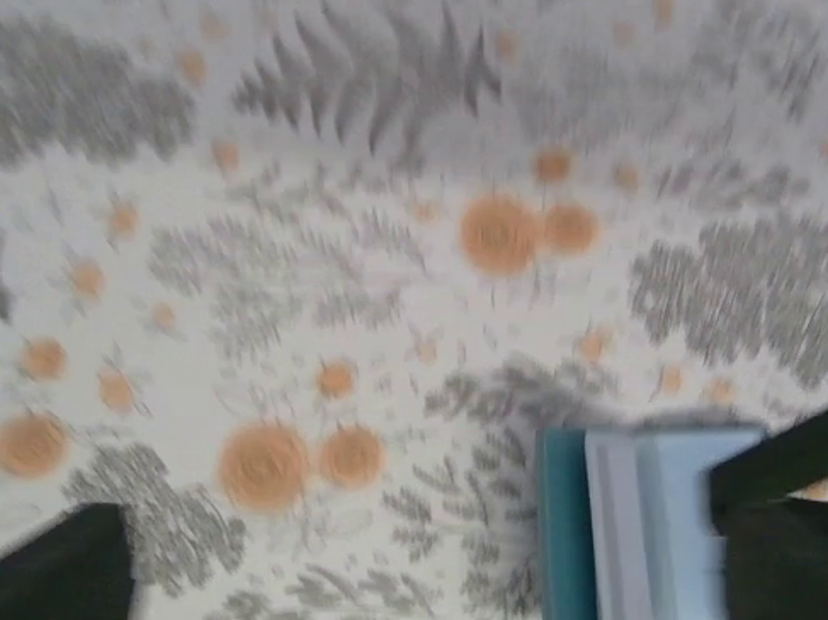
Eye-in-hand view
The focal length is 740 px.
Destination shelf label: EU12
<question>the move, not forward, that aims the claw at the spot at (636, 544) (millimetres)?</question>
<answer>Right by 98 millimeters, then down by 186 millimeters</answer>
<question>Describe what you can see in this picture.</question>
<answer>A white surface printed with grey foliage and orange flowers fills most of the blurry view, with a teal and pale blue object at the lower right and dark gripper parts at the bottom edges.</answer>
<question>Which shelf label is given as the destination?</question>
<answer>The destination shelf label is EU12.</answer>
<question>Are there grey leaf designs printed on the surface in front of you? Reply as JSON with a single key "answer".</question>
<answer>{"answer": "yes"}</answer>
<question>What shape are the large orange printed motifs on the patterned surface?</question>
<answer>The large orange motifs are round.</answer>
